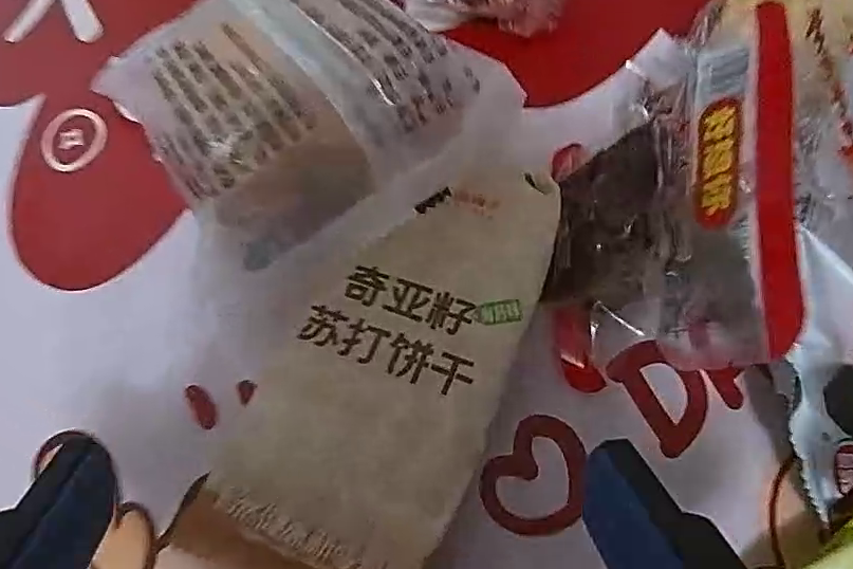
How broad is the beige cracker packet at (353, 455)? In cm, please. I'd estimate 5.4 centimeters.
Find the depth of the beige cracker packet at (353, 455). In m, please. Roughly 0.150 meters from the viewpoint.
